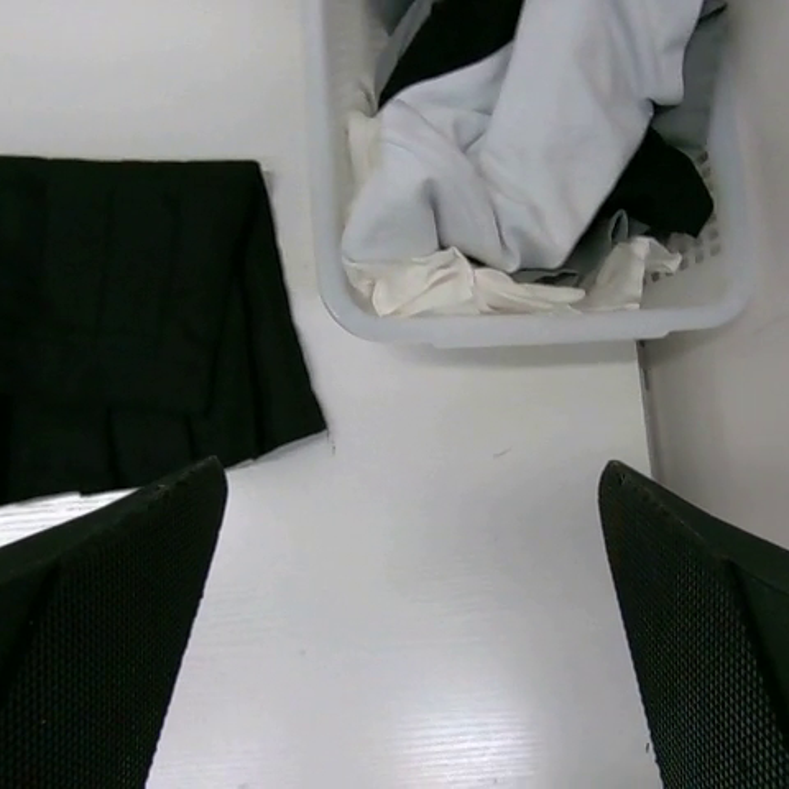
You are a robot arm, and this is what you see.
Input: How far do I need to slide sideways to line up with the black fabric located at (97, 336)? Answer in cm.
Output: Left 21.8 centimetres.
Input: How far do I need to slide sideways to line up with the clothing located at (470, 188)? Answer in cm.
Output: Right 2.3 centimetres.
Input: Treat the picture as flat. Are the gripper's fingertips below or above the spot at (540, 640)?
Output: Above.
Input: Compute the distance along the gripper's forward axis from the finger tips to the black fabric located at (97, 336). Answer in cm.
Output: Around 21.6 centimetres.
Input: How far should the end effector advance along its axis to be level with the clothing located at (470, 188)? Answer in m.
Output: Around 0.223 metres.
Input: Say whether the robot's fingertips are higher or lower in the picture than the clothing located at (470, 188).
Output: Lower.
